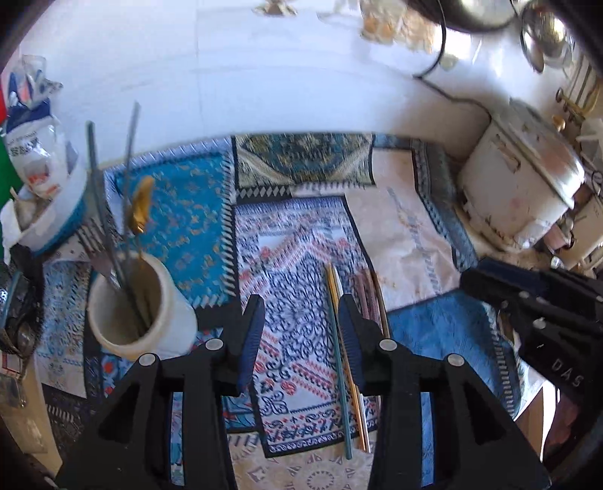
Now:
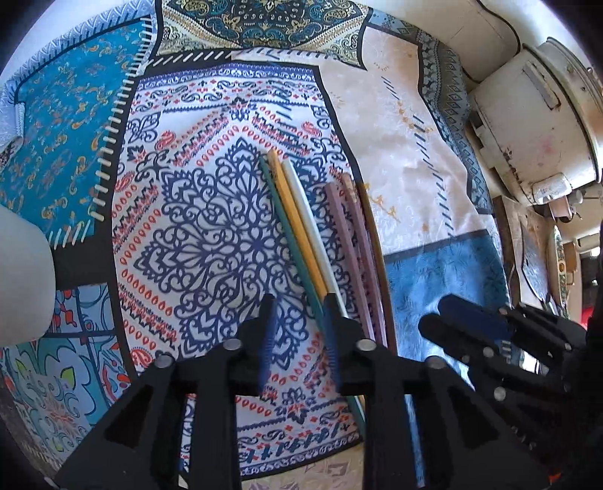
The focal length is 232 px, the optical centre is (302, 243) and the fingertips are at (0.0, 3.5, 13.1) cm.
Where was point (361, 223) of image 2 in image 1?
[373, 295]
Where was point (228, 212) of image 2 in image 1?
[305, 292]
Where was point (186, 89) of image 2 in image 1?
[269, 219]
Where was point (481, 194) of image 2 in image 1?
[465, 259]
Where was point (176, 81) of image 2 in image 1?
[261, 211]
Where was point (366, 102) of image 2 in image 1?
[376, 215]
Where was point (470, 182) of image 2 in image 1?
[454, 253]
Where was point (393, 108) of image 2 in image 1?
[394, 215]
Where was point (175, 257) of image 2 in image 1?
[279, 314]
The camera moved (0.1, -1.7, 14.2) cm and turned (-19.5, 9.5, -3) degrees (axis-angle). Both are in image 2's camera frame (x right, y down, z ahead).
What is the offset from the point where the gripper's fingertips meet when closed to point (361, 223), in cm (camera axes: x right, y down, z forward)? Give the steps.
Same point in image 1: (373, 295)
Lens distortion: too large to triangulate
Depth ≈ 15.2 cm
Right of the camera = (x - centre x) * depth / focal length = (361 - 302) * 15.2 / 232 = 3.9 cm
Down from the camera = (y - centre y) * depth / focal length = (223 - 243) * 15.2 / 232 = -1.3 cm
Offset = (right, down, depth) - fingertips = (3.9, -1.3, 15.2) - (0.0, 3.5, 13.1) = (3.9, -4.8, 2.1) cm
Between the fingers? no
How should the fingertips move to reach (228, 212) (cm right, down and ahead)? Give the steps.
Same point in image 1: (305, 292)
Lens distortion: small
Corrected for the turn = (305, 292) rotated by (19.5, -9.5, 3) degrees = (266, 211)
Shift in x = 266 - 228 = 38 px
Pixels from centre = 266 - 302 = -36 px
Depth = (focal length * move right - pixels from centre * move ahead) / shift = (232 * 0.1 - (-36) * 14.2) / 38 = (23.2 - (-511.2)) / 38 = 534.4 / 38 = 14.1 cm
Right of the camera ≈ -4.7 cm
Down from the camera ≈ -2.0 cm
Offset = (right, down, depth) - fingertips = (-4.7, -2.0, 14.1) - (0.0, 3.5, 13.1) = (-4.7, -5.5, 1.0) cm
Between the fingers? no
